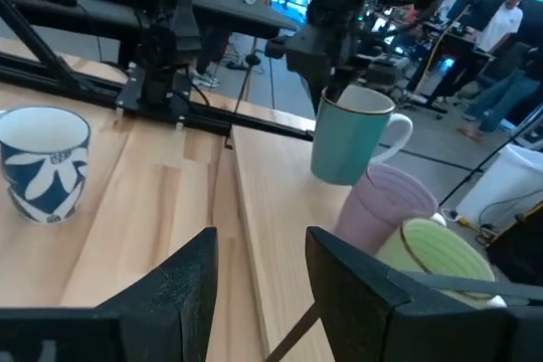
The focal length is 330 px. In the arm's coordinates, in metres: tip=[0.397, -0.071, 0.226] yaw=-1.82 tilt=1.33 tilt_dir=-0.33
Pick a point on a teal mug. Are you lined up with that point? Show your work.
Teal mug: pixel (354, 120)
Spot straight below the gripper: below the image
Gap right in the image: about 0.154 m
Gap up in the image: about 0.285 m
Image right, in the arm's axes = (cos(yaw), sin(yaw)) = (cos(-1.82), sin(-1.82)) = (-0.247, -0.969)
Image up, in the arm's axes = (-sin(yaw), cos(yaw)) = (0.969, -0.247)
Move = gap right * image right + gap up * image up = 0.154 * (-0.247, -0.969) + 0.285 * (0.969, -0.247) = (0.238, -0.220) m
New position = tip + move = (0.397, -0.071) + (0.238, -0.220) = (0.635, -0.291) m
Length of the move = sqrt(0.238^2 + (-0.220)^2) = 0.324 m
Lined up (within 0.02 m)? 0.324 >= 0.02, so no
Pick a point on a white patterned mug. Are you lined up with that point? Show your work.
White patterned mug: pixel (39, 135)
Spot straight below the gripper: below the image
Gap right in the image: about -0.185 m
Gap up in the image: about 0.235 m
Image right, in the arm's axes = (cos(yaw), sin(yaw)) = (cos(-1.82), sin(-1.82)) = (-0.247, -0.969)
Image up, in the arm's axes = (-sin(yaw), cos(yaw)) = (0.969, -0.247)
Move = gap right * image right + gap up * image up = -0.185 * (-0.247, -0.969) + 0.235 * (0.969, -0.247) = (0.273, 0.121) m
New position = tip + move = (0.397, -0.071) + (0.273, 0.121) = (0.670, 0.050) m
Length of the move = sqrt(0.273^2 + 0.121^2) = 0.299 m
Lined up (within 0.02 m)? 0.299 >= 0.02, so no
